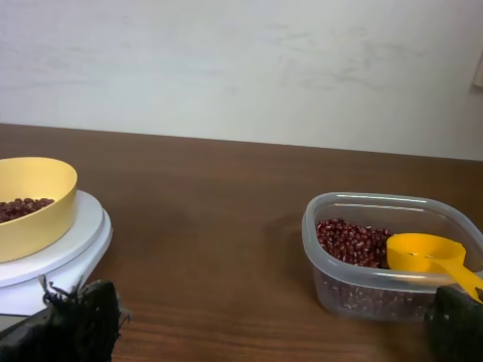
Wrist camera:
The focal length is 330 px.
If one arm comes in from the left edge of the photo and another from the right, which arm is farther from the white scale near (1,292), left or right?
right
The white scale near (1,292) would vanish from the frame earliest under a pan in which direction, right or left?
right
